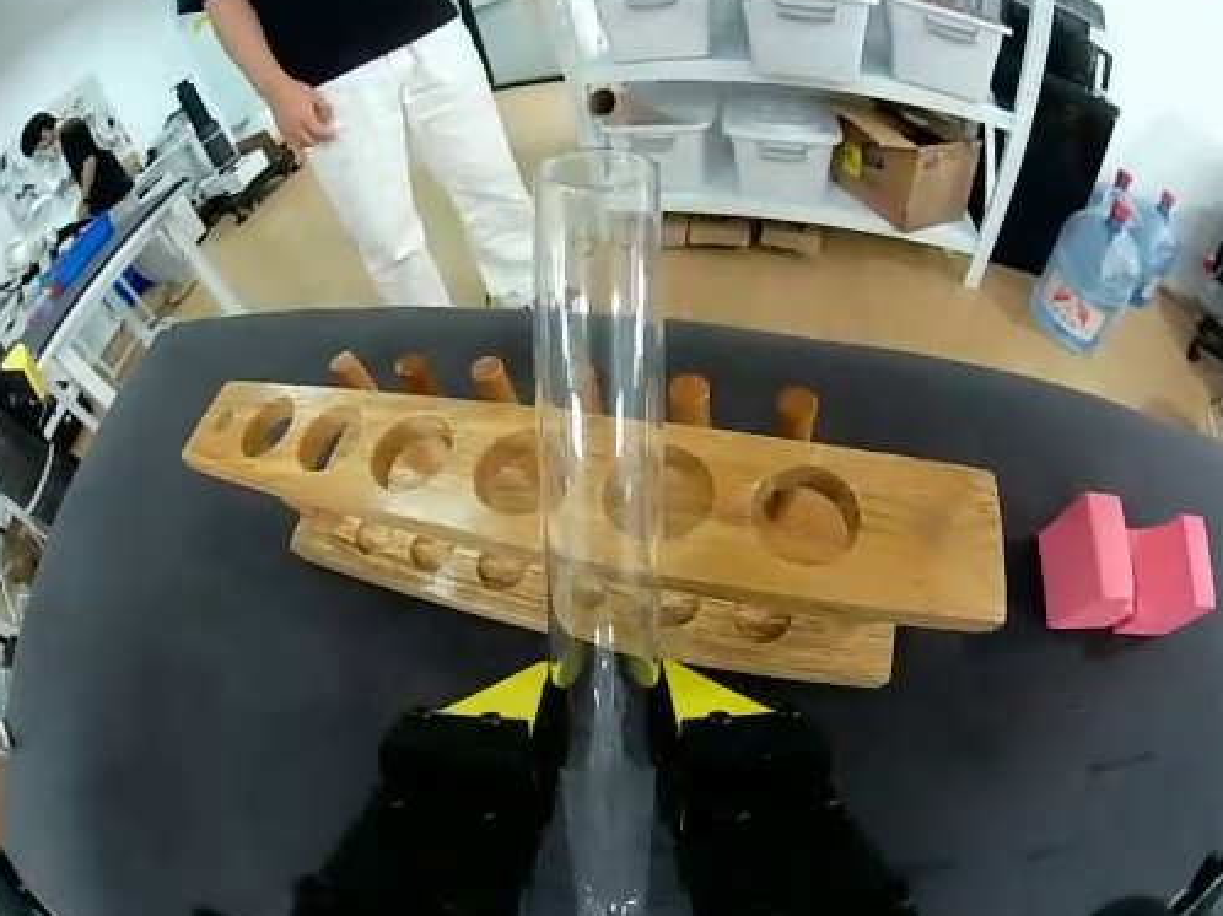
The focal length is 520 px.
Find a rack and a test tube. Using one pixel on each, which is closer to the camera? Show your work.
Rack: at (853, 214), depth ≈ 118.2 cm
Test tube: at (595, 310), depth ≈ 8.3 cm
Comparison: 8.3 < 118.2
Closer to the camera: test tube
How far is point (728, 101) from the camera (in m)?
1.15
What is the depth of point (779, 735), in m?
0.07
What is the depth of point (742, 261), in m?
1.36
